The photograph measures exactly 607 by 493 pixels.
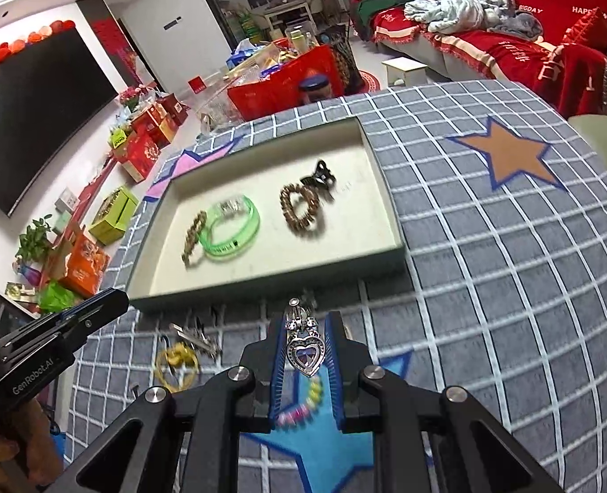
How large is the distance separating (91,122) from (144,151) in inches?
30.55

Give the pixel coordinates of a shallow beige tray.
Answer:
[382, 198]

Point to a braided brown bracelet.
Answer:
[193, 234]

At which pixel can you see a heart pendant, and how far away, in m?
(307, 352), 0.119 m

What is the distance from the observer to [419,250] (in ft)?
0.717

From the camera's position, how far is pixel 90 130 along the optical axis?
1853 mm

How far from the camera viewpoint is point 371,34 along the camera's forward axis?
191.9 centimetres

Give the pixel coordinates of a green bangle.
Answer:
(233, 227)

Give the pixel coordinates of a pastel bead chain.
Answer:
(315, 394)

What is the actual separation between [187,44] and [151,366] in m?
5.024

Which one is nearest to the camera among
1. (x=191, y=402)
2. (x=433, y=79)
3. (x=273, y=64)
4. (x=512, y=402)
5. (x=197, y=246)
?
(x=191, y=402)

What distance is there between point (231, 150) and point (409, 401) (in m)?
0.463

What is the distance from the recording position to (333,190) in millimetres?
290

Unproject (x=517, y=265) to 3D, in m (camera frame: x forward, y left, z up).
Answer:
(0.176, -0.178, -0.015)

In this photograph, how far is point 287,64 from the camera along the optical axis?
0.671 meters

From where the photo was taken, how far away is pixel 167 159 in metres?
0.533

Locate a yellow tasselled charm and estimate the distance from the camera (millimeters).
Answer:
(178, 363), 225 millimeters

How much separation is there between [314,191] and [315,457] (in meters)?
0.245

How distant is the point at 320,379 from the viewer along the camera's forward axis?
0.182 m

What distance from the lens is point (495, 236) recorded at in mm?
199

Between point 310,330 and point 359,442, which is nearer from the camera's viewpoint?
point 310,330

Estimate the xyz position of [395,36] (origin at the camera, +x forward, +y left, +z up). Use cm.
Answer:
(149.9, -67.8, 155.8)

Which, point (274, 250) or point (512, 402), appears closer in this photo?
point (512, 402)
